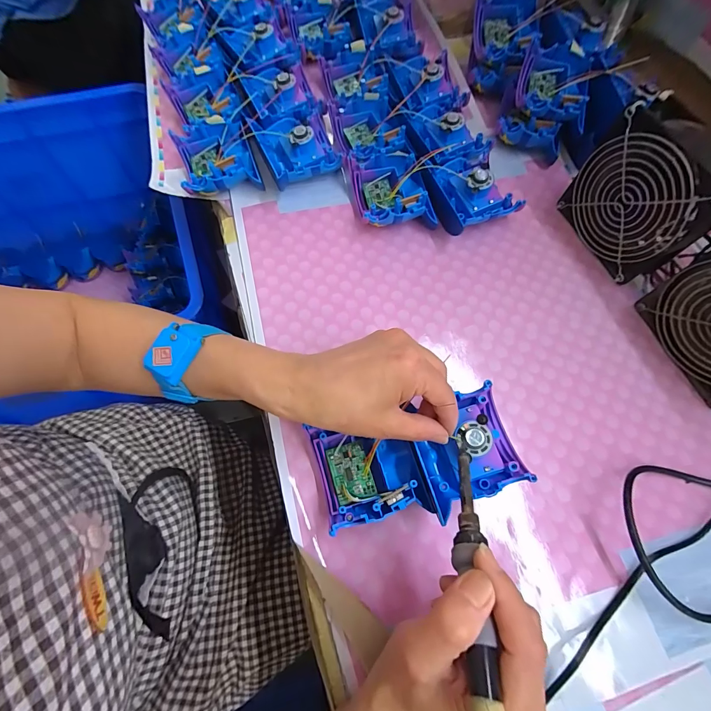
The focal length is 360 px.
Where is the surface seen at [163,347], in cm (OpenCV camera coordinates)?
(-13.0, -0.5, 24.2)

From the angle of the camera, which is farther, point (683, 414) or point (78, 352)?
point (683, 414)

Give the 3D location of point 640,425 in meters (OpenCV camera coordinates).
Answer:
(0.256, 0.062, 0.320)

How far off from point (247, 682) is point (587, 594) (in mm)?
363

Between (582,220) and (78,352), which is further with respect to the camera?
(582,220)

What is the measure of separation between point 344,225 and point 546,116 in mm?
259

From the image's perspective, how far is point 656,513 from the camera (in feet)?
0.962

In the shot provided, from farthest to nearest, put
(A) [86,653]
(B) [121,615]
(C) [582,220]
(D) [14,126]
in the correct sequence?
(D) [14,126] → (C) [582,220] → (B) [121,615] → (A) [86,653]

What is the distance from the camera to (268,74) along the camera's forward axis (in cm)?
41.5

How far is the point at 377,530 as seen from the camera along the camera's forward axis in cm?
28.5

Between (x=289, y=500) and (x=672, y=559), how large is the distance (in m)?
0.302

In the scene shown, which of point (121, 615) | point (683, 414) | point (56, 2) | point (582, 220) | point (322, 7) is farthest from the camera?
point (56, 2)

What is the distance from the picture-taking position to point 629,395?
331 millimetres

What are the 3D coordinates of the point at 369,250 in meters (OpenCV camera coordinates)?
(0.015, -0.112, 0.383)

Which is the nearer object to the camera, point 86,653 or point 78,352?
point 86,653

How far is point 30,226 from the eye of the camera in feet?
2.467

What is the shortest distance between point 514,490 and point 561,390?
105mm

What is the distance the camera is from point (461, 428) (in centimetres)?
27.6

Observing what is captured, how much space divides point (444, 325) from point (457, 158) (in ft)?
0.634

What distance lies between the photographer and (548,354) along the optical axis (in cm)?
34.6

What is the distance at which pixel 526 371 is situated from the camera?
1.113 feet

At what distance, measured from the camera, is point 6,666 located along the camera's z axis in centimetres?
15.7

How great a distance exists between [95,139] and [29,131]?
9.3 cm
